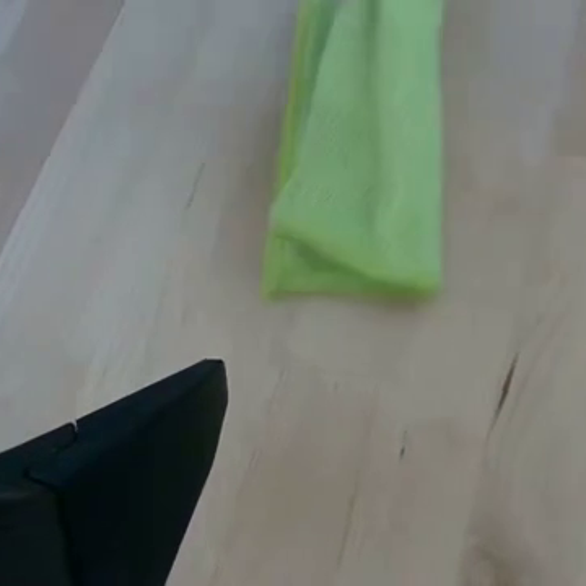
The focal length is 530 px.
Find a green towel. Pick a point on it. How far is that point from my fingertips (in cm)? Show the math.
Where the fingertips would meet: pixel (416, 391), depth: about 11.0 cm
Green towel: pixel (354, 243), depth: about 22.2 cm
Forward = object depth - fingertip depth = 22.2 - 11.0 = 11.2 cm
Right of the fingertips: about -1.6 cm
Down from the fingertips: about -4.2 cm
Straight-line distance = sqrt(forward^2 + right^2 + down^2) = sqrt(11.2^2 + (-1.6)^2 + (-4.2)^2) = 12.1 cm
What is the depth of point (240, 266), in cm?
23.3
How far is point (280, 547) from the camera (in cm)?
20.2
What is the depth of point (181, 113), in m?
0.25
